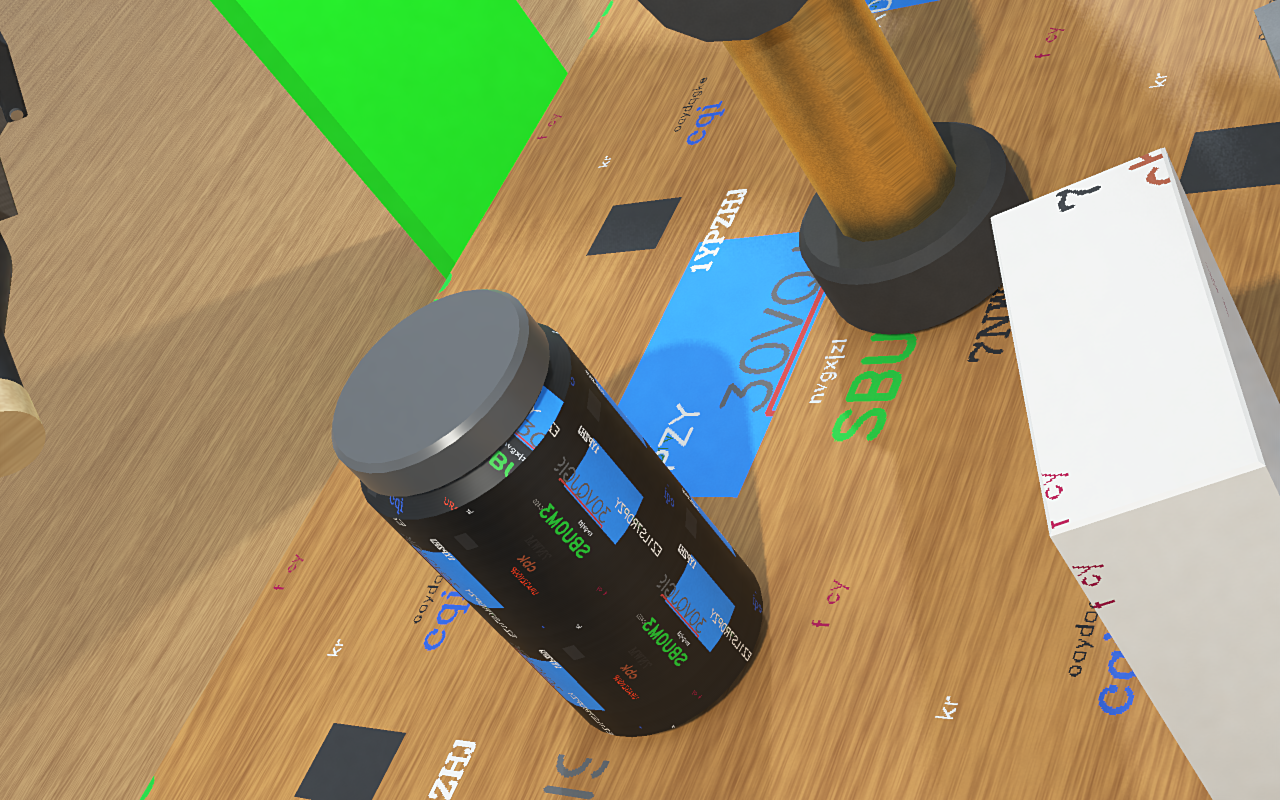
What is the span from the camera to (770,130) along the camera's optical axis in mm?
764

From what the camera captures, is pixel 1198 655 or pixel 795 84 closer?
pixel 1198 655

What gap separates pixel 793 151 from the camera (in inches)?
23.67

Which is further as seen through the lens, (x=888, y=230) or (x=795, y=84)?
(x=888, y=230)

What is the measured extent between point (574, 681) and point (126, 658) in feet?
5.207

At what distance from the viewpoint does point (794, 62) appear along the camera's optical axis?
1.847ft

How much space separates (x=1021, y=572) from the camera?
53.1 centimetres

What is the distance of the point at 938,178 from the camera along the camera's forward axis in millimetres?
607

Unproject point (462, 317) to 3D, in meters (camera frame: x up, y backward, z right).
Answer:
(0.024, -0.509, -0.052)

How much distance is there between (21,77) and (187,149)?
0.951 metres

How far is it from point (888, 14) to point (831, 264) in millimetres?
203

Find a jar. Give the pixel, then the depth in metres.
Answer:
[548,512], 0.493 metres

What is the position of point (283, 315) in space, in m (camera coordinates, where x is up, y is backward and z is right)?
(0.115, -2.353, -0.487)

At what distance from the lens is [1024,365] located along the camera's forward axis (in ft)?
1.087

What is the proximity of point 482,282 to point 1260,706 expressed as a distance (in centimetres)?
52.3

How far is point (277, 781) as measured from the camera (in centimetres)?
64.9

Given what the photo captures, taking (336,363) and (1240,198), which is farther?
(336,363)

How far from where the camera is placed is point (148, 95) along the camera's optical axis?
3183 millimetres
